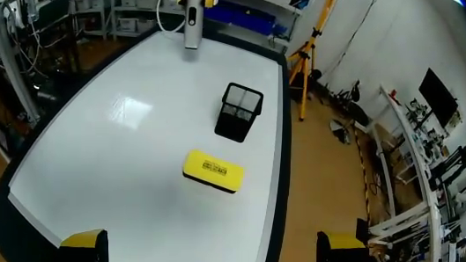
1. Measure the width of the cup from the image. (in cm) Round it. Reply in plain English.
Probably around 7 cm.
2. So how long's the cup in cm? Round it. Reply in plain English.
My estimate is 12 cm.
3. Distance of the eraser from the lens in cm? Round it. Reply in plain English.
The camera is 34 cm from the eraser.
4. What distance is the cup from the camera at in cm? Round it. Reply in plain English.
Roughly 35 cm from the viewpoint.
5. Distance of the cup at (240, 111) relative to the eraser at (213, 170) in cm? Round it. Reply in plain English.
Looks like 12 cm.
